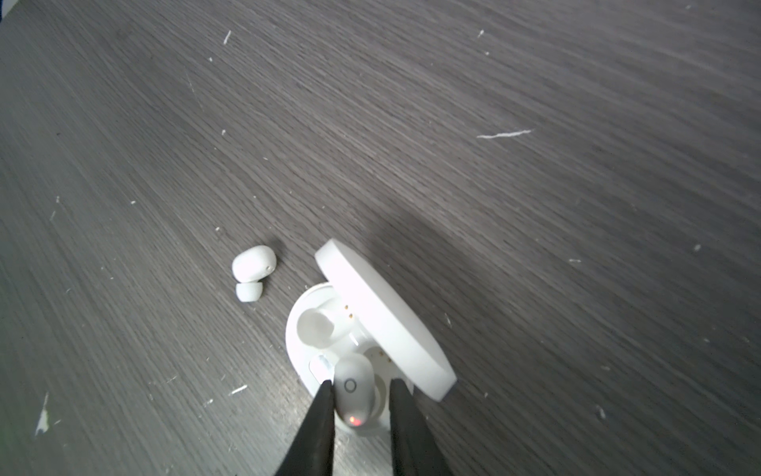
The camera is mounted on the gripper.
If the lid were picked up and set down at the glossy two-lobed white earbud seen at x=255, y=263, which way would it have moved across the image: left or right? Left.
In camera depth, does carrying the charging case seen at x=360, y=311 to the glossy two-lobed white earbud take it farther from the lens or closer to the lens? Farther.
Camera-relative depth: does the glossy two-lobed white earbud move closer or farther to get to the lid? Closer.
